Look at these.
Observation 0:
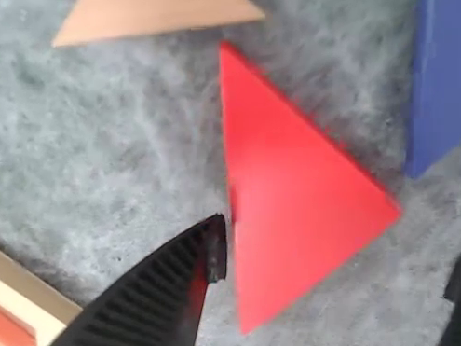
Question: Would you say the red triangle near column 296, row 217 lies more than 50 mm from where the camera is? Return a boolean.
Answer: true

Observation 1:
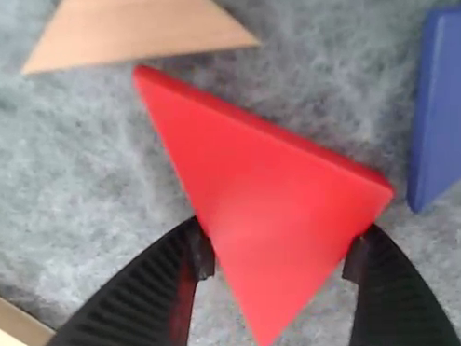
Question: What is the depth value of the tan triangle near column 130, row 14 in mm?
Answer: 82

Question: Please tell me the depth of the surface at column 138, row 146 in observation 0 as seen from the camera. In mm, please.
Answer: 120

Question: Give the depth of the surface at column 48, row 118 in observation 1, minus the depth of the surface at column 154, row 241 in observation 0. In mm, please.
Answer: -32

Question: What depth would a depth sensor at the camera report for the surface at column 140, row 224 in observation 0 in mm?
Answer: 133

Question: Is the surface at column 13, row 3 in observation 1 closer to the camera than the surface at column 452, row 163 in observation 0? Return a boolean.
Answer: true

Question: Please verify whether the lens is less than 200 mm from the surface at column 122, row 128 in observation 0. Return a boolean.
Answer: true

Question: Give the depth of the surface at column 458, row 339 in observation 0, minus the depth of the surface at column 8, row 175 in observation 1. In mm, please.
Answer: -34

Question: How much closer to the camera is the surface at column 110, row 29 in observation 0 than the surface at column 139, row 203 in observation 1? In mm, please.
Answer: 20

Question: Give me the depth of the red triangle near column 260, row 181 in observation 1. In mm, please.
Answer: 101

